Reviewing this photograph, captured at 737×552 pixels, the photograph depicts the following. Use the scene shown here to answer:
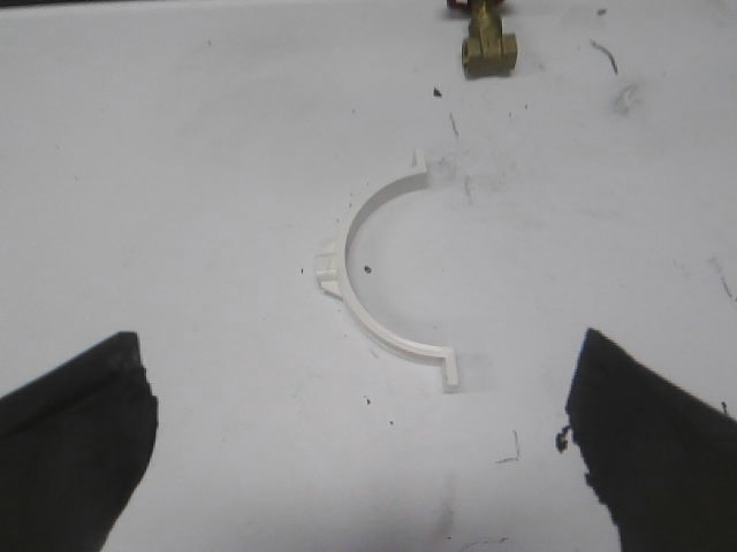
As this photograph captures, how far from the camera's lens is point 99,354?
85mm

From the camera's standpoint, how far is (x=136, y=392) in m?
0.090

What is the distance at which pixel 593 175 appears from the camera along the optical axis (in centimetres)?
36.3

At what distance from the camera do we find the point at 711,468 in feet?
0.223

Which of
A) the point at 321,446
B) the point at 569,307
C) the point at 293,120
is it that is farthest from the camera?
the point at 293,120

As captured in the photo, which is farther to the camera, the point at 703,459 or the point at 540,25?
the point at 540,25

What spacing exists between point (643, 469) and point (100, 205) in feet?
1.164

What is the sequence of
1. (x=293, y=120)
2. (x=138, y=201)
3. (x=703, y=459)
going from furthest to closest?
(x=293, y=120), (x=138, y=201), (x=703, y=459)

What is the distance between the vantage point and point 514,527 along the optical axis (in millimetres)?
278

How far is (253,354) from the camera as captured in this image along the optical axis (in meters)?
0.318

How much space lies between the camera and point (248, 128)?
0.385 meters

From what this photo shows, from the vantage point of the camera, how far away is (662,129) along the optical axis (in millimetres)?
377

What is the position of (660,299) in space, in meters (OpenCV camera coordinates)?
(0.167, 0.028, 0.326)

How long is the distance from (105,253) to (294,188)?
0.121 metres

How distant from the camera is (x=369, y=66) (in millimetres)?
406

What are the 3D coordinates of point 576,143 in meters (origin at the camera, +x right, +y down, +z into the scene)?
(0.136, -0.071, 0.374)

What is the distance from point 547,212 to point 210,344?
218 mm

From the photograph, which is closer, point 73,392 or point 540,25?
point 73,392

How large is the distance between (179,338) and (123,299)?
4.3 cm

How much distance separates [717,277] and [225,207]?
0.978ft

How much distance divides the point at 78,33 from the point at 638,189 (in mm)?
410

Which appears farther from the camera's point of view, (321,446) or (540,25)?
(540,25)

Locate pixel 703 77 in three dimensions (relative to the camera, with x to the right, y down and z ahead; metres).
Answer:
(0.231, -0.120, 0.395)
